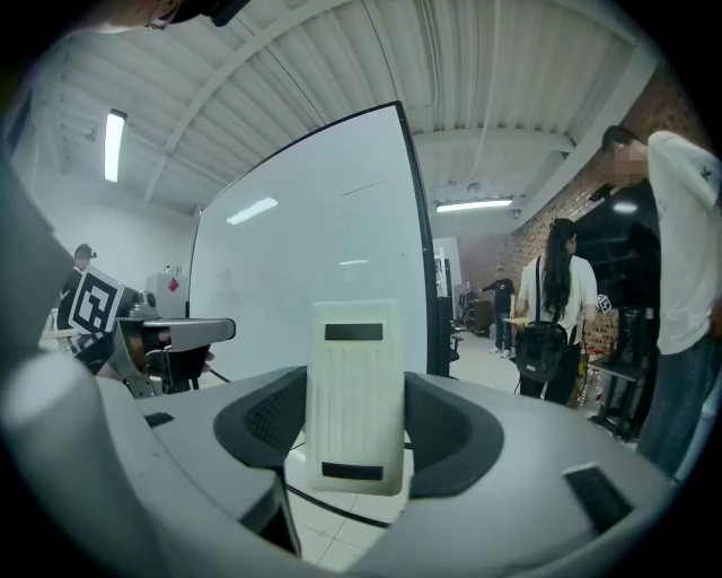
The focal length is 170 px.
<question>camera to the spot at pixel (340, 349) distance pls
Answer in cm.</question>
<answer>Roughly 8.2 centimetres.</answer>
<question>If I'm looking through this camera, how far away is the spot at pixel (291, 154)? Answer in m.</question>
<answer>It's roughly 0.447 metres from the lens.</answer>
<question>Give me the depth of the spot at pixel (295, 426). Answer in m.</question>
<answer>It's about 0.074 metres away.</answer>
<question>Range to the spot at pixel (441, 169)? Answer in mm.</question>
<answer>The depth is 1815 millimetres.</answer>
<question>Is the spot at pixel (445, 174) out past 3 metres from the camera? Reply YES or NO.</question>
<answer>NO.</answer>
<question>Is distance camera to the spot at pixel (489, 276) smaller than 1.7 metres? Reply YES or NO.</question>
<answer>NO.</answer>
